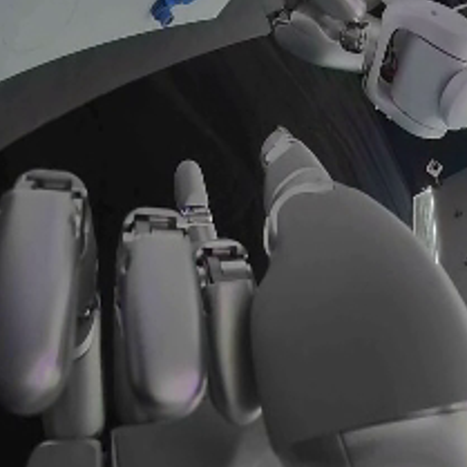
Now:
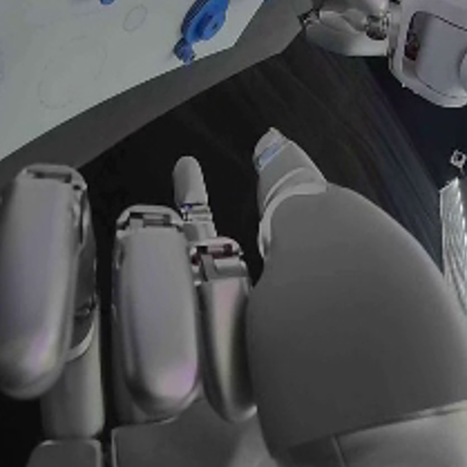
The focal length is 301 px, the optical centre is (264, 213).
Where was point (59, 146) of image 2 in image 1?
[23, 96]
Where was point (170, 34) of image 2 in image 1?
out of view
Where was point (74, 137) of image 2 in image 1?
[41, 88]
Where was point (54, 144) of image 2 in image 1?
[18, 93]
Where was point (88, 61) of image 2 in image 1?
[58, 6]
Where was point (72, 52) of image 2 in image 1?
out of view
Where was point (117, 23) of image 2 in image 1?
out of view
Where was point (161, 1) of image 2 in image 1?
out of view
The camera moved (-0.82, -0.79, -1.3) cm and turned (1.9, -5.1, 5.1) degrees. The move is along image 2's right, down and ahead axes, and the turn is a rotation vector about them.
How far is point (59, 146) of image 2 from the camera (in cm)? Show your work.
Same point in image 1: (23, 96)
Lens distortion: too large to triangulate
Depth by eye ~ 26.0 cm
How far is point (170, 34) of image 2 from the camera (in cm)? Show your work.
Same point in image 1: out of view, so can't triangulate
Depth by eye ~ 28.1 cm
